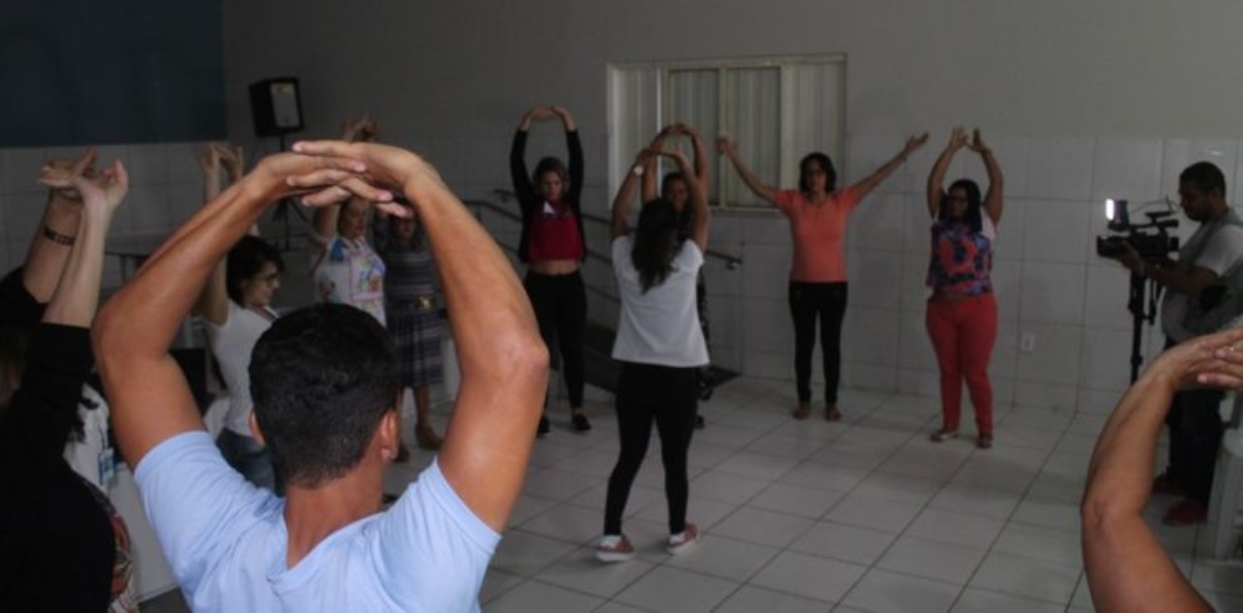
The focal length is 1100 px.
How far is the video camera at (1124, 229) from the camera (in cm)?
504.3
